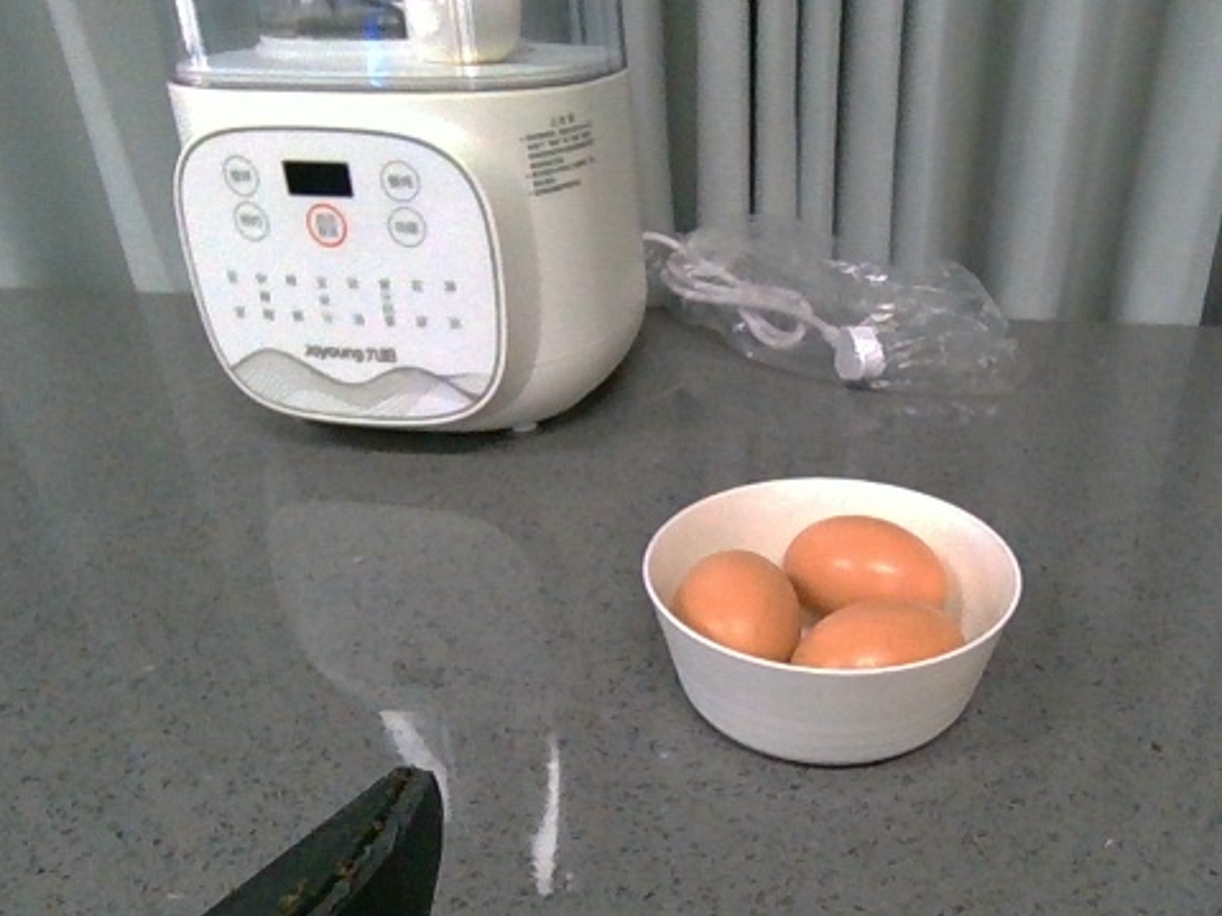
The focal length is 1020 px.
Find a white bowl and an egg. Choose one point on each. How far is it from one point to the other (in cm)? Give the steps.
White bowl: pixel (787, 710), depth ~ 29.1 cm
Egg: pixel (736, 595), depth ~ 31.5 cm
Gap in the image plane ~ 3.5 cm
Depth gap = 31.5 - 29.1 = 2.4 cm
Straight-line distance = sqrt(gap in the image plane**2 + depth gap**2) = sqrt(3.5**2 + 2.4**2) = 4.2 cm
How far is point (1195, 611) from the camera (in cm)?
39.0
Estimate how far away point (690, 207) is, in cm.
70.6
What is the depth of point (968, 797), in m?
0.301
